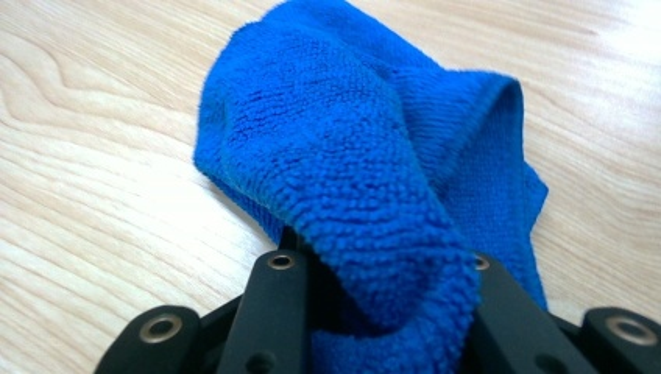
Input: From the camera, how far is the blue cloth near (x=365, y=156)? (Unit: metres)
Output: Roughly 0.073 m from the viewpoint.
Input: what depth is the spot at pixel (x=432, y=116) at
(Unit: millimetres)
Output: 102 mm, roughly.
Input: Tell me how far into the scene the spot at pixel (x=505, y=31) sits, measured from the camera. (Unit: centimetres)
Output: 18.1 cm, roughly.
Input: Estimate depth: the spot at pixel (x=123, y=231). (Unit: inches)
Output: It's 4.8 in away.
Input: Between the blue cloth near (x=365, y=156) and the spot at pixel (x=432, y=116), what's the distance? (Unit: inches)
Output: Somewhere around 1.6 in.
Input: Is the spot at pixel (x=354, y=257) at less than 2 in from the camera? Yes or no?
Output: no
